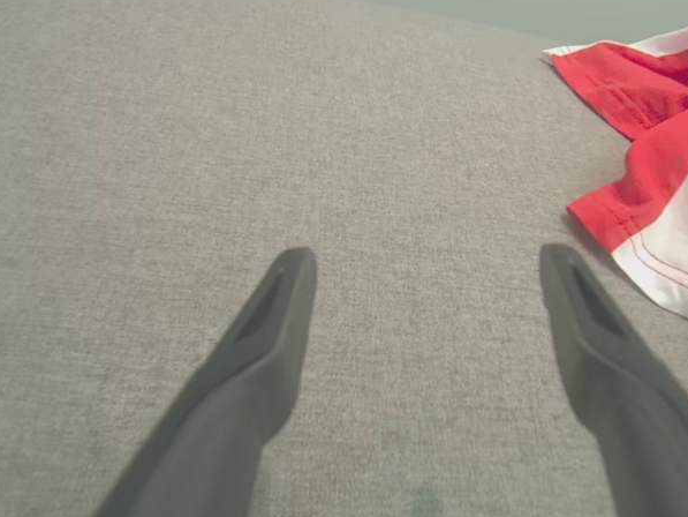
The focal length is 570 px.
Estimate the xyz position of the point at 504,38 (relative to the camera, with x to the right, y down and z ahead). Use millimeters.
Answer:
(110, -152, 372)

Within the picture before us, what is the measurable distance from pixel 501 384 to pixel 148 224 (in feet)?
0.422

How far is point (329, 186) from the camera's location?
228 mm

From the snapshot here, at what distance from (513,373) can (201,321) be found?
0.098 m

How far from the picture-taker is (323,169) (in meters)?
0.236

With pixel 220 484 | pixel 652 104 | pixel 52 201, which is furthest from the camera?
pixel 652 104

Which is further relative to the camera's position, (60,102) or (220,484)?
(60,102)

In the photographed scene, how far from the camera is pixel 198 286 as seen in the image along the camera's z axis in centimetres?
19.0

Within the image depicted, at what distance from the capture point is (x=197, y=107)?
0.831ft

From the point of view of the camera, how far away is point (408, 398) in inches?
6.88

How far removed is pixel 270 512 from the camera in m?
0.153

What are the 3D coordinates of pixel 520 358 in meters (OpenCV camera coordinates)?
(0.058, 0.033, 0.187)

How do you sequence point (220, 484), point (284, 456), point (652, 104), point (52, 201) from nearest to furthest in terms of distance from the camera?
point (220, 484)
point (284, 456)
point (52, 201)
point (652, 104)

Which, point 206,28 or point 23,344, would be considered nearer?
point 23,344

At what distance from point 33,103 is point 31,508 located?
16.0 cm

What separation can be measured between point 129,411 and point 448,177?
14.7 cm

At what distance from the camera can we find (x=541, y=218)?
23.2 cm

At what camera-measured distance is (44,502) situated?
0.149 m

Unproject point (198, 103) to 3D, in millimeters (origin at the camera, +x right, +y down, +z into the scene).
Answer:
(-64, -68, 256)

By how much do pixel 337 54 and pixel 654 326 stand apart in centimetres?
21.2

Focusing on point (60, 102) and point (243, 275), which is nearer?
point (243, 275)

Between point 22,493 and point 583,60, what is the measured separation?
0.347 metres

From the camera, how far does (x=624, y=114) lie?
0.295 metres
